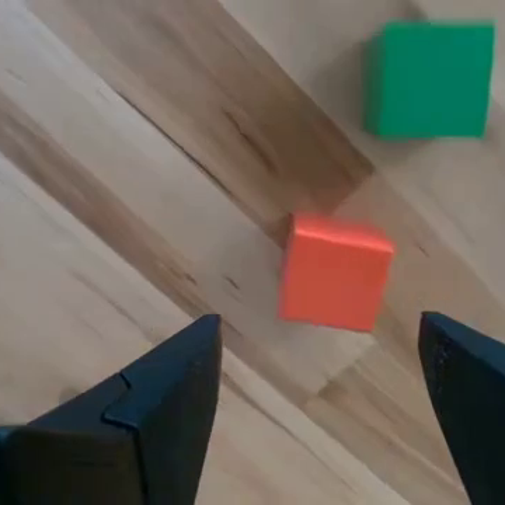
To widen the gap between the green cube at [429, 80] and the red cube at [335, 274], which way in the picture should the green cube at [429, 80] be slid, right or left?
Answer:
Right.
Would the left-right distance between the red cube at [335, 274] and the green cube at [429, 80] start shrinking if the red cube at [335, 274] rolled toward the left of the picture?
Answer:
No.
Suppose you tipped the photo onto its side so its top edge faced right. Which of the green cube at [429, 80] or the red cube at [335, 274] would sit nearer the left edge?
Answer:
The red cube.
